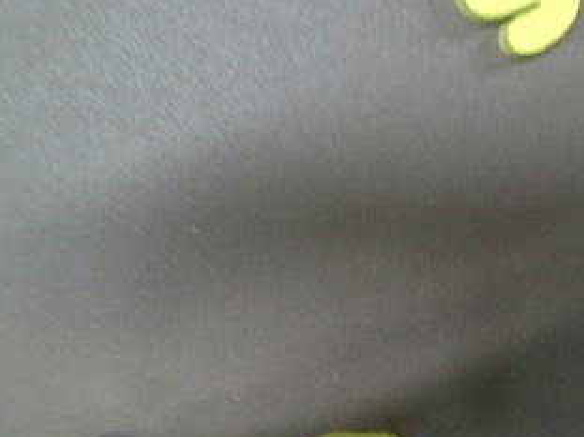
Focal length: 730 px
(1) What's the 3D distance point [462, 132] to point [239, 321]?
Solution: 6.2 centimetres.
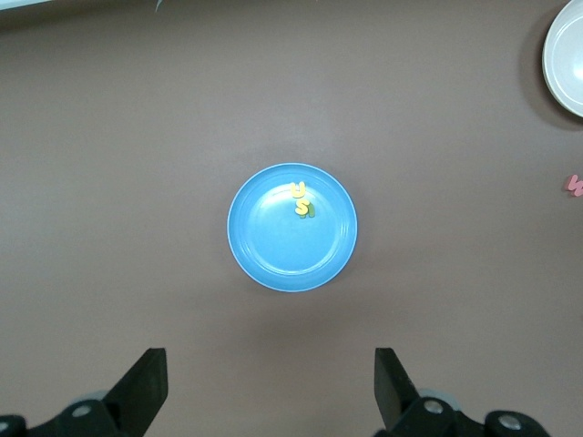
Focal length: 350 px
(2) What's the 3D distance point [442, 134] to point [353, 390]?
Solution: 43.8 centimetres.
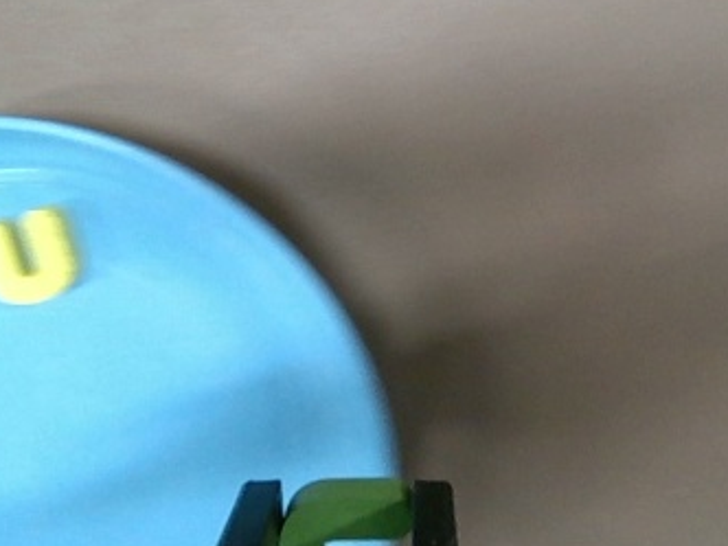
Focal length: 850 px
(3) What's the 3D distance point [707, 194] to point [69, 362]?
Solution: 18.2 centimetres.
